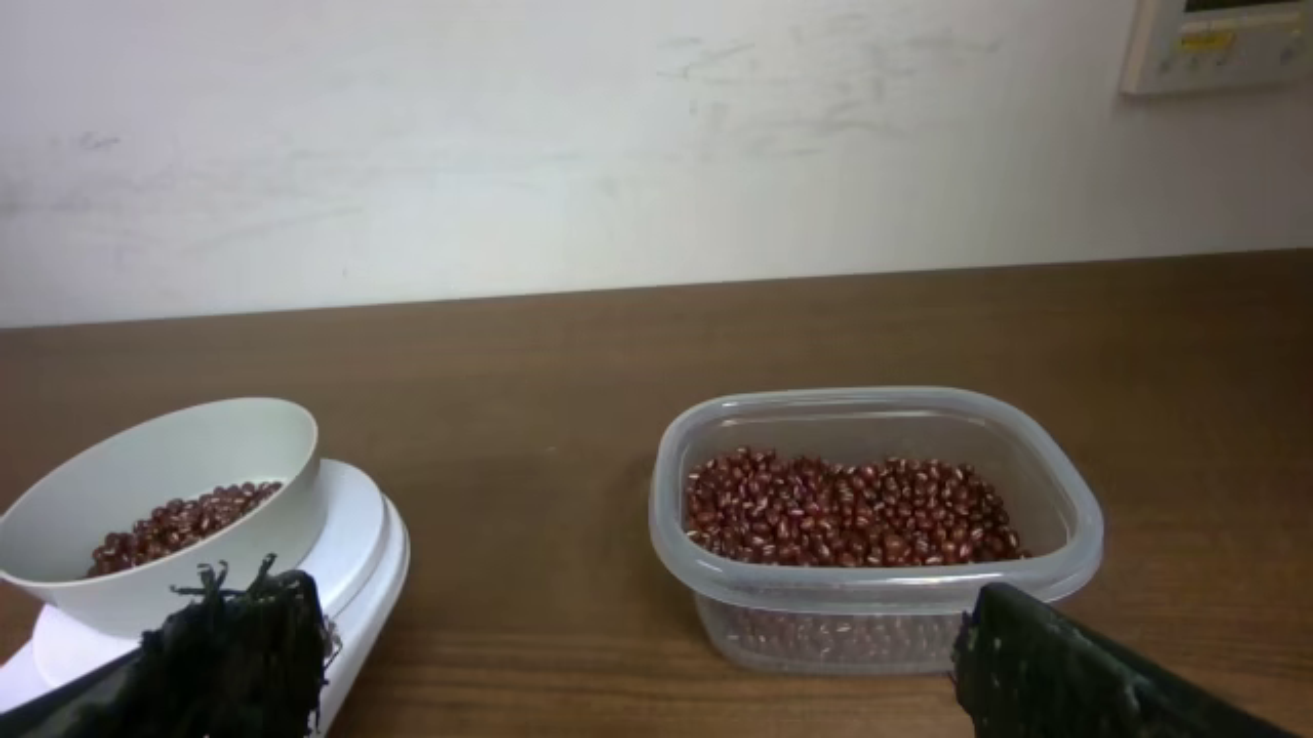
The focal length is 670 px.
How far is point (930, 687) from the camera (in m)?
0.258
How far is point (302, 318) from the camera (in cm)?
63.6
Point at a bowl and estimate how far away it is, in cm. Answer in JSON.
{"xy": [768, 611], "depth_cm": 22.0}
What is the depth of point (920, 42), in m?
0.515
